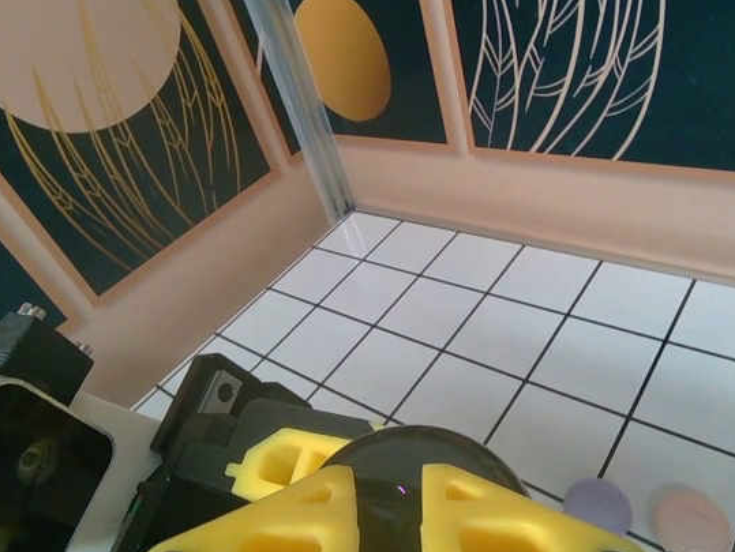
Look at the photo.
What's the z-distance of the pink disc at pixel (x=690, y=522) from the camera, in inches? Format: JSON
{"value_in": 14.5}
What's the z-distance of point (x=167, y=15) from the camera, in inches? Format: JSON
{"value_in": 26.3}
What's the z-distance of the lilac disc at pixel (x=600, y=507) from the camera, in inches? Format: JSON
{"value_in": 15.6}
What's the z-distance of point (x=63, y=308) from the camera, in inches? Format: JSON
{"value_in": 25.4}
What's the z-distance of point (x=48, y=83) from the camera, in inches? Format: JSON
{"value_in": 23.3}
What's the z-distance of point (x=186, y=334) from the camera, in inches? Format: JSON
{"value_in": 30.2}
